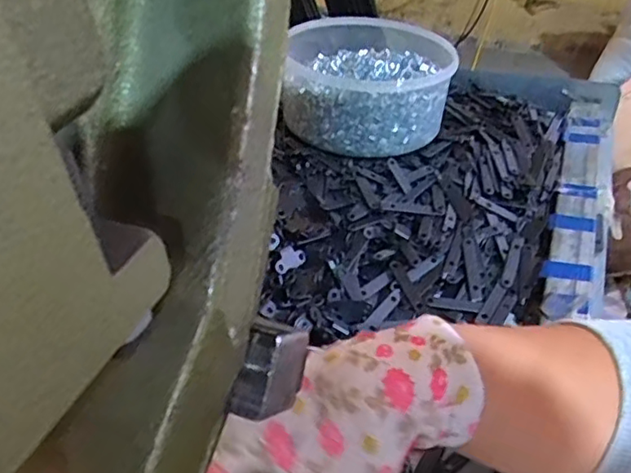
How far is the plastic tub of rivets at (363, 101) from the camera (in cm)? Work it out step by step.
Opposite edges: (284, 68), (458, 68)
Actual span ≈ 15.4 cm
Apparent span = 458 − 284 = 174 px
Focal length ≈ 600 px
Distance from the camera = focal length × actual span ÷ apparent span = 600 × 15.4 ÷ 174 = 53.1 cm
